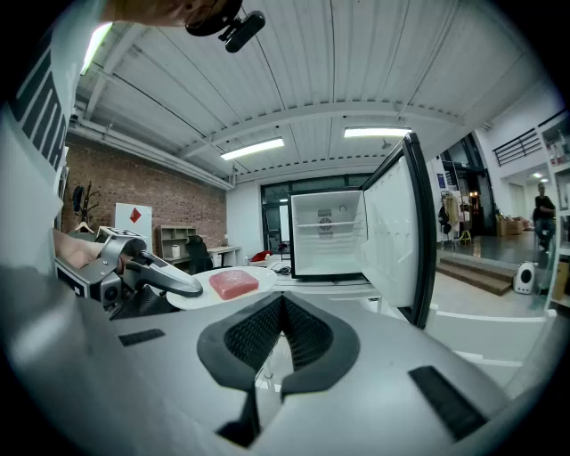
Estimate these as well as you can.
**I need to know which is nearer the camera, the fridge door @ (396, 227) or point (321, 225).**
the fridge door @ (396, 227)

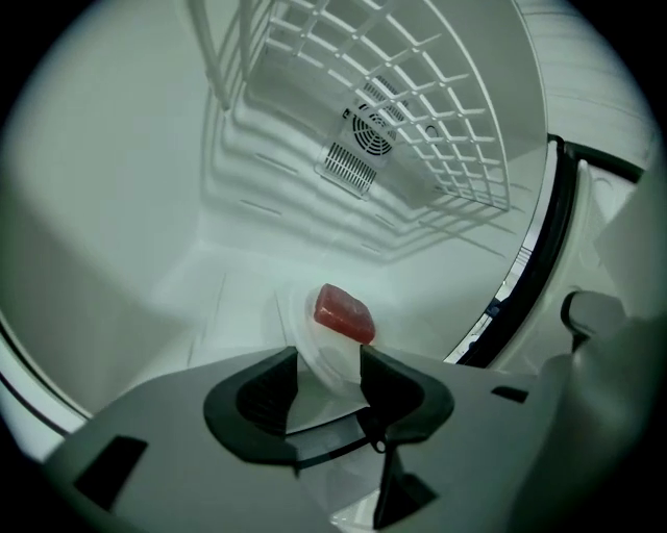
**I need to know which is nearer the camera, point (250, 201) or point (380, 280).**
point (250, 201)

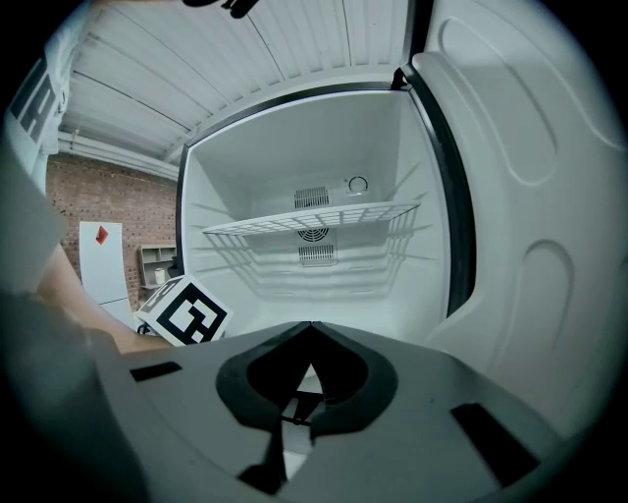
**I need to know which is nearer the camera, point (215, 232) or point (260, 168).**
point (215, 232)

